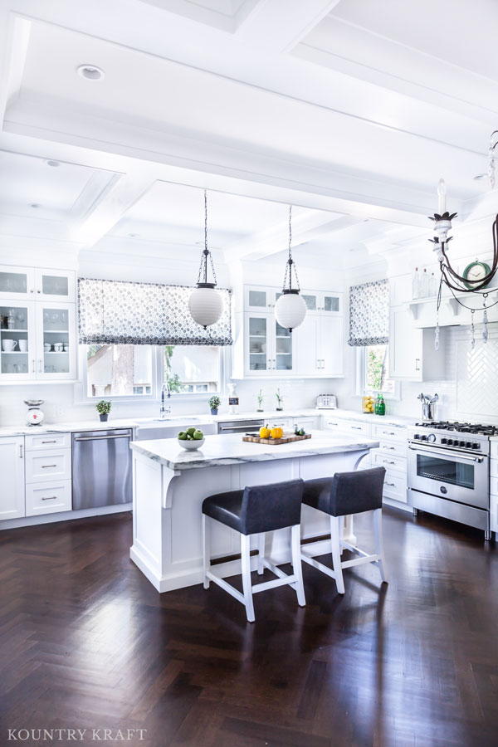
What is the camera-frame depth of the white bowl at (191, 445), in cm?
358.4
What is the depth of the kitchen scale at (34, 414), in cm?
521.9
